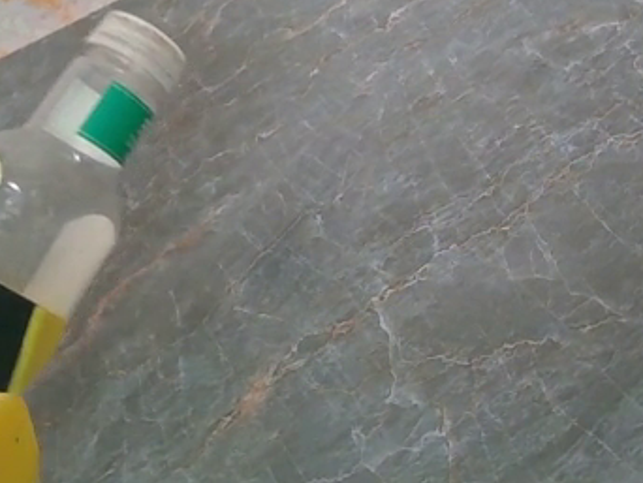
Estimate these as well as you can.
The forward distance from the fingertips along the tool axis to the bottle is 6.2 inches.
The bottle lies to the gripper's left.
